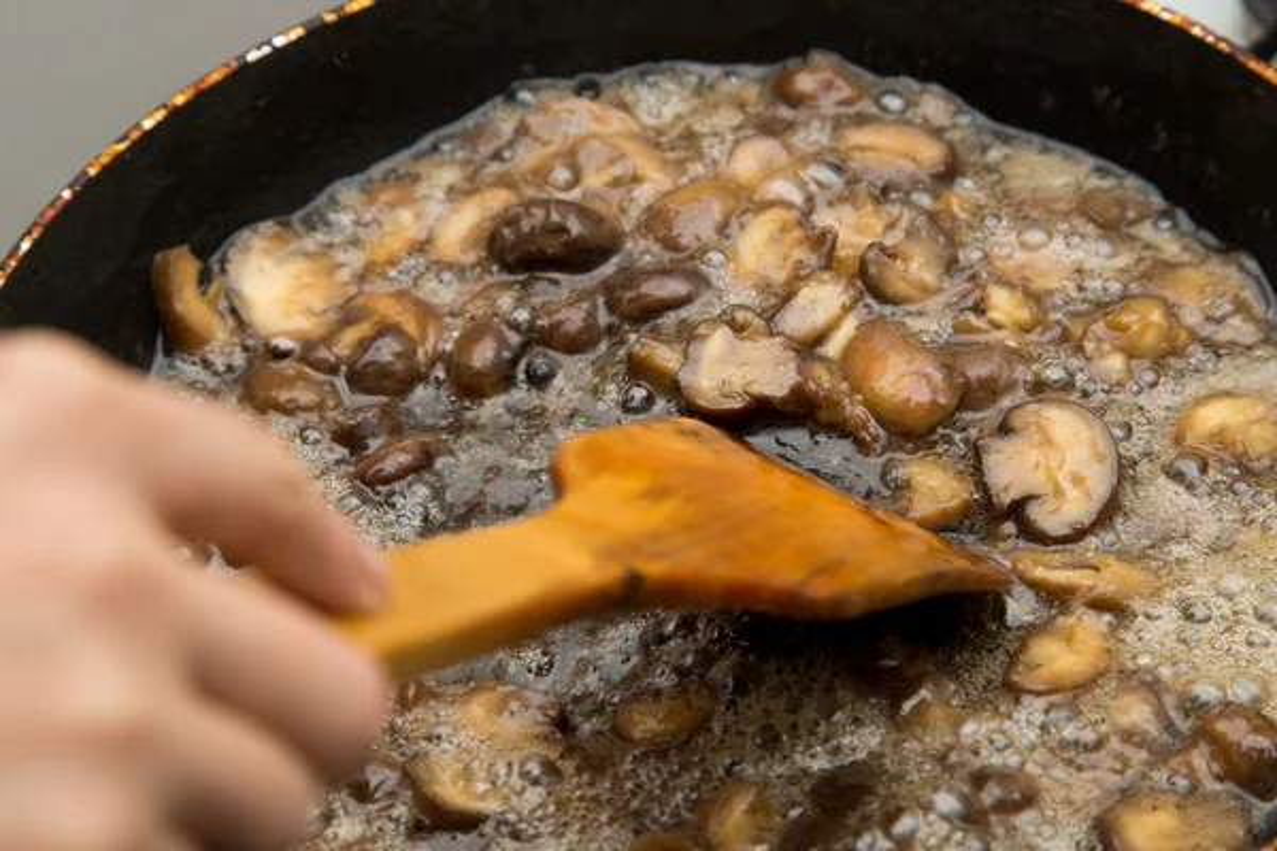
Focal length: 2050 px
(1) How much distance separates the camera from the mushroom located at (x=484, y=756)?
A. 460 millimeters
B. 101 millimeters
C. 47 millimeters
D. 215 millimeters
Solution: A. 460 millimeters
(2) Checking: how far is the wooden spatula from my camera right now?
A. 424 millimeters
B. 907 millimeters
Solution: A. 424 millimeters
(3) What's the range from the camera to the sliced mushroom located at (x=1084, y=577)?
A. 334 millimeters
B. 477 millimeters
Solution: B. 477 millimeters
(4) depth from camera for the spot at pixel (x=1086, y=92)
A. 1777 millimeters
B. 1020 millimeters
C. 585 millimeters
Solution: C. 585 millimeters
(5) quick q: the spot at pixel (x=456, y=471) farther from cam than the spot at pixel (x=403, y=162)?
A. No
B. Yes
Solution: A. No
(6) How far do you reckon the sliced mushroom located at (x=1084, y=577) is from the spot at pixel (x=1086, y=92)?
A. 358 millimeters
B. 172 millimeters
Solution: B. 172 millimeters
